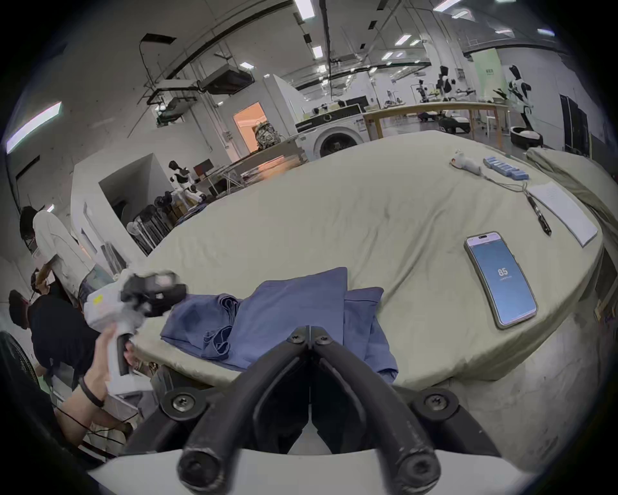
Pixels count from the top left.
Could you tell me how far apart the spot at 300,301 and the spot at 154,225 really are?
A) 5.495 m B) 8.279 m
A)

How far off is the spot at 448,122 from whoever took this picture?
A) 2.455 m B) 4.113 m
A)

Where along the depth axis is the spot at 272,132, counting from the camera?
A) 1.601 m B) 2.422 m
A)

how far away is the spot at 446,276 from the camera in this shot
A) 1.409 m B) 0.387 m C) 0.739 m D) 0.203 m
D)

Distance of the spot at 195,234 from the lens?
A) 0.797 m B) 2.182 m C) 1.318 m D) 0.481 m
A)

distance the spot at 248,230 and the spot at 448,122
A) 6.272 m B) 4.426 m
B)

